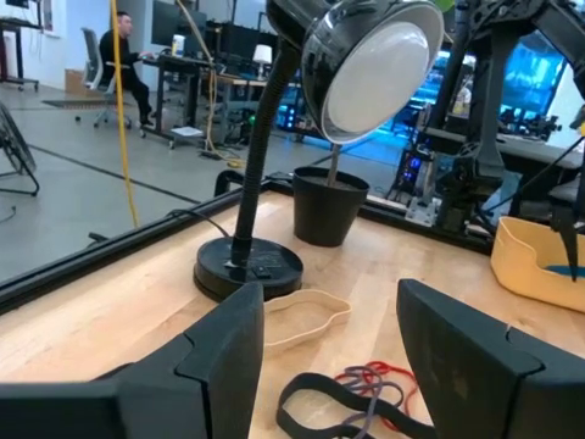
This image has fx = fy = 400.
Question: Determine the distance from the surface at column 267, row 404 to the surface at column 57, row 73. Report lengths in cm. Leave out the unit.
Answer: 619

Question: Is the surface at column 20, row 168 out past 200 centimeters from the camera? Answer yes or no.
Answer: Yes.

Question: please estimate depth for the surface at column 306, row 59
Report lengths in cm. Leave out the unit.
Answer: 32

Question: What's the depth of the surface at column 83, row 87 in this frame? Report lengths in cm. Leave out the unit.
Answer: 533

